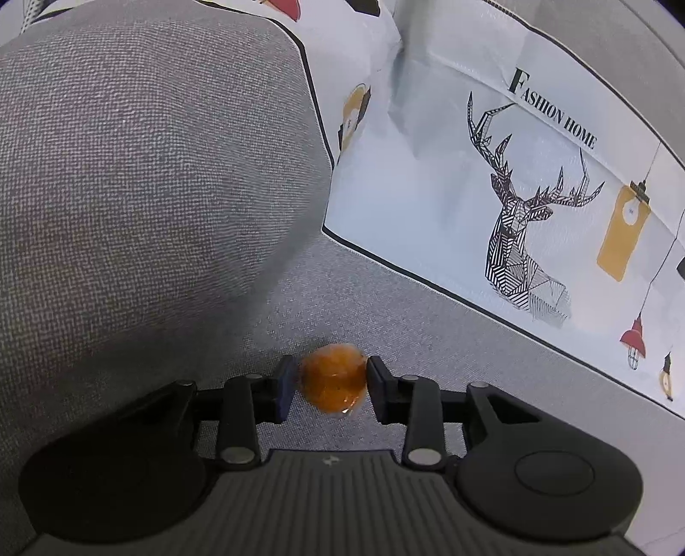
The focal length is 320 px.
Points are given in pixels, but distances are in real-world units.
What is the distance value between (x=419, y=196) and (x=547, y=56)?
0.22 m

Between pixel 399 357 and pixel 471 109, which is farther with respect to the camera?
pixel 471 109

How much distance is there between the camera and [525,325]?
251 mm

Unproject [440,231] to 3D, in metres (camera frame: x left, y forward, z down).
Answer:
(-0.096, 0.273, -0.049)

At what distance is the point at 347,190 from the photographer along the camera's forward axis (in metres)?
0.25

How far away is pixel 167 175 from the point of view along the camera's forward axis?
3.11 inches

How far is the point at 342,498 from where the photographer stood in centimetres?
4.9

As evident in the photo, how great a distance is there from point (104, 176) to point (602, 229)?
0.42 m

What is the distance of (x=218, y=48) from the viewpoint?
9.1 cm

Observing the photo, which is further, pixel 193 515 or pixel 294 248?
pixel 294 248

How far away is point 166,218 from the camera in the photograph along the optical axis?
80 mm

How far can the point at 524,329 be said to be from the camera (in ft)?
0.82

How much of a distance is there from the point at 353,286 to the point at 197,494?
188mm

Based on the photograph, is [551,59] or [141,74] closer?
[141,74]

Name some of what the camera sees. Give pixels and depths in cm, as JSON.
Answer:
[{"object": "small orange fruit", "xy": [333, 381], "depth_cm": 14.8}, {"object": "grey cushion", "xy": [141, 193], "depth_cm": 7.2}]

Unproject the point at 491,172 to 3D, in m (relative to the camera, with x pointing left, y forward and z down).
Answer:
(-0.161, 0.283, -0.116)

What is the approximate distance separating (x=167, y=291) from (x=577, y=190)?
380 mm

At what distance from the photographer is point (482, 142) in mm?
275
